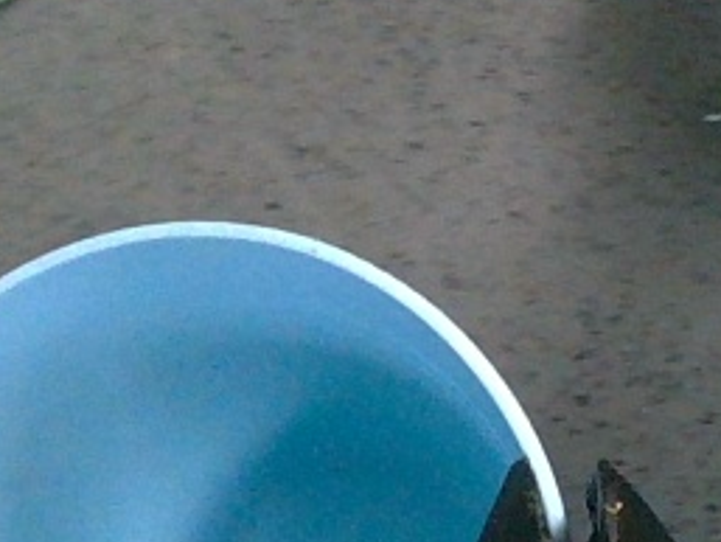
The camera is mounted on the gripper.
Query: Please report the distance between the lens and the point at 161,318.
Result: Roughly 12.7cm.
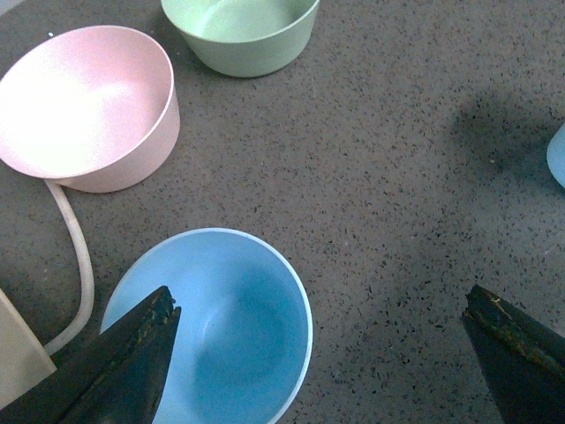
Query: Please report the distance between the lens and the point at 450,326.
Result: Roughly 19.7cm.
